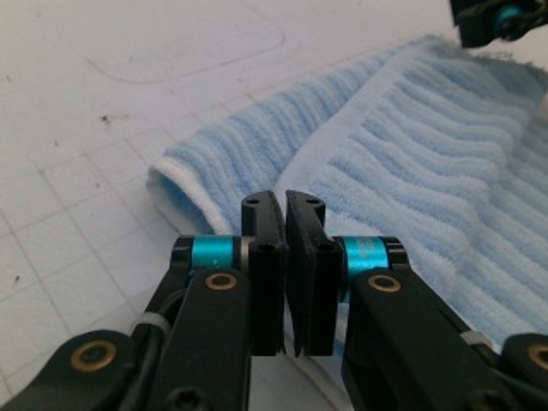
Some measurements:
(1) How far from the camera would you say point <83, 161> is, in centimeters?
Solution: 15.5 centimeters.
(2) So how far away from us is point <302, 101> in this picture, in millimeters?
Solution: 194 millimeters.
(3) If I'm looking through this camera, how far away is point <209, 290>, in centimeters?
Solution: 7.0 centimeters.
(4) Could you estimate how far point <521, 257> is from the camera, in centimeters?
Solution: 18.4 centimeters.
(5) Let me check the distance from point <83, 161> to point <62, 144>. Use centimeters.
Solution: 1.4 centimeters.
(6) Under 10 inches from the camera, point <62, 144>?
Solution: Yes.
